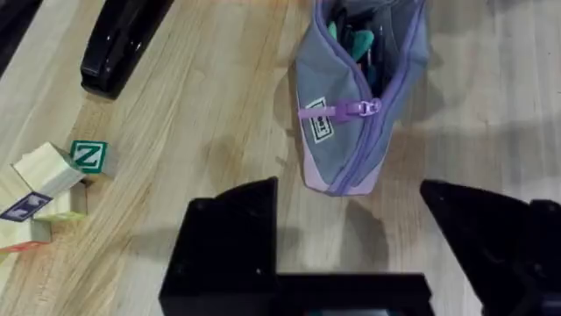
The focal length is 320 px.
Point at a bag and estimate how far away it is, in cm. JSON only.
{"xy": [337, 132], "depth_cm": 28.0}
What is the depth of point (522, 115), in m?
0.385
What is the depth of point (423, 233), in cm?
32.6
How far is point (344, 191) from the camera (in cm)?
30.7
